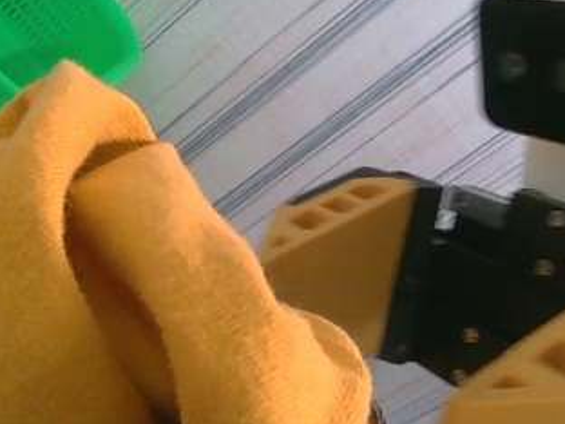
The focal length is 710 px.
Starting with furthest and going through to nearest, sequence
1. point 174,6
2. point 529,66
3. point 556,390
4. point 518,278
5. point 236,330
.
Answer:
point 174,6 > point 518,278 > point 529,66 > point 556,390 > point 236,330

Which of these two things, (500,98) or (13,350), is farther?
(500,98)

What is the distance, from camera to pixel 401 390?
0.831 m

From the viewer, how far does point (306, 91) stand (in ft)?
2.299

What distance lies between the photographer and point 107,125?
8.6cm

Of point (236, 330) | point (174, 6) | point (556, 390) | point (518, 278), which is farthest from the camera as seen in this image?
point (174, 6)

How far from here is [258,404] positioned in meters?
0.068

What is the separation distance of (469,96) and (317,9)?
0.170m

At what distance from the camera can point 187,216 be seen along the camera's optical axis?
7.8cm

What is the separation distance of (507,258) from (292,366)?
0.160 meters

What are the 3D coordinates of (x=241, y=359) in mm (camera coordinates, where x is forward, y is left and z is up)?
(69, 4, -14)

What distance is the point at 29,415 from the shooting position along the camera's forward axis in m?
0.078

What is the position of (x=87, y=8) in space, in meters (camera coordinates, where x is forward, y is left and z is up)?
(0.666, 0.186, 0.194)

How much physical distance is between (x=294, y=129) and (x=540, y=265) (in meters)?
0.519

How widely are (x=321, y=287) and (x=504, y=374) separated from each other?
7.4 cm

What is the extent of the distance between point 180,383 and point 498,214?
0.563ft

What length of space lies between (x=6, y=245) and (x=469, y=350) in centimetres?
18.1

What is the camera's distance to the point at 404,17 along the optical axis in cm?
66.3

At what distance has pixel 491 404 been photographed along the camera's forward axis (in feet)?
0.431

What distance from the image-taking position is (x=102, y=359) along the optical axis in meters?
0.079

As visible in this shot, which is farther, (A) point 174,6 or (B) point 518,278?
(A) point 174,6

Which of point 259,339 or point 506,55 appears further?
point 506,55

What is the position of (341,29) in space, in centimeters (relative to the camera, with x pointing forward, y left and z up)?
(67.3, -5.6, 17.4)
